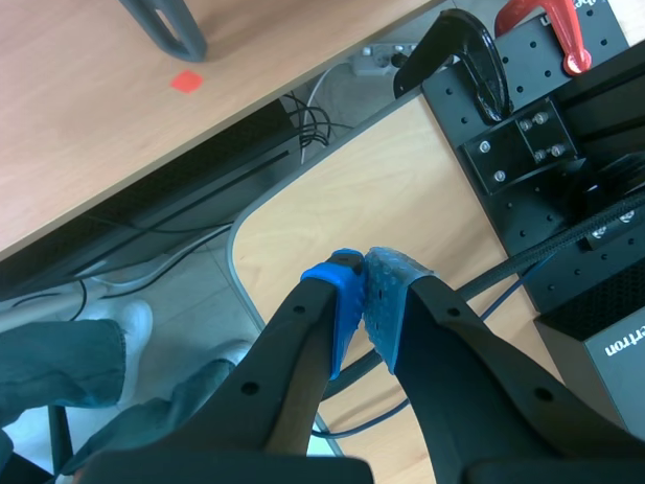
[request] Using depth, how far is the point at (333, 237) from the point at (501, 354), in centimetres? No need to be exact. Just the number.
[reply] 32
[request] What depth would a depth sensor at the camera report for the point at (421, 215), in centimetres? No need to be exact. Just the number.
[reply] 40
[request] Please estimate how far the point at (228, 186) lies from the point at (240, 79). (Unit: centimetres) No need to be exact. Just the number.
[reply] 27
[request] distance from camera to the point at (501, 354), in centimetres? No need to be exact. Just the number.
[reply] 7
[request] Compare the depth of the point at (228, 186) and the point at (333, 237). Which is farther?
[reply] point at (228, 186)
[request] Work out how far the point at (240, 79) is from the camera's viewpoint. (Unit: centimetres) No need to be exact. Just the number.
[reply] 40
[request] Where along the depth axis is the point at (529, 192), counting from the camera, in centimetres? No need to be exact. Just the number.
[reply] 39
